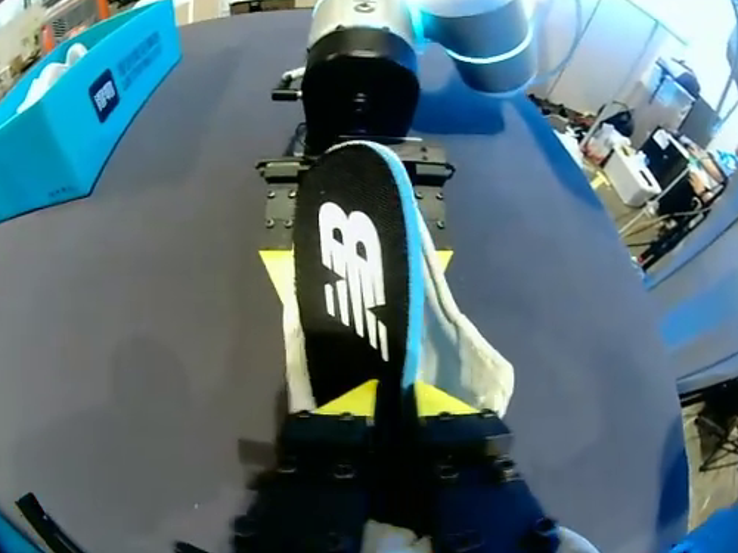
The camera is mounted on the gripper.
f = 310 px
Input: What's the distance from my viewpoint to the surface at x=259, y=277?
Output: 22.6cm.
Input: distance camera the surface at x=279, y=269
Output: 17.8cm.
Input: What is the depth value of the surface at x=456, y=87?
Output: 40.9cm.
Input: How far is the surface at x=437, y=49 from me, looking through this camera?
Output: 49.2cm.
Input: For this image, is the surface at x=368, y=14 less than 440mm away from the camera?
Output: Yes.
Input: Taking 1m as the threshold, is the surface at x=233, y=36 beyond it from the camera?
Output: No.
